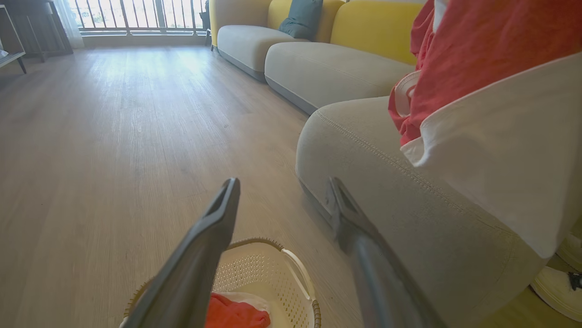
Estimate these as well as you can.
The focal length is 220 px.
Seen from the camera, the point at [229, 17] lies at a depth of 241.9 cm.
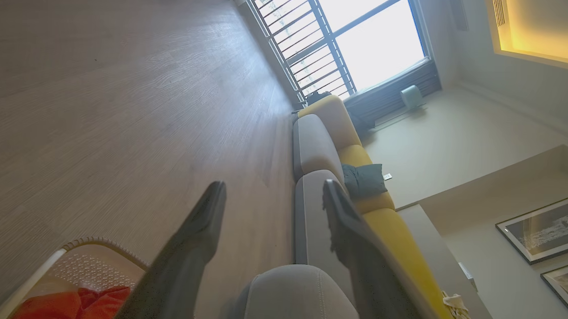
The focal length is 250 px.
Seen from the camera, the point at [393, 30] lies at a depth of 330.1 cm.
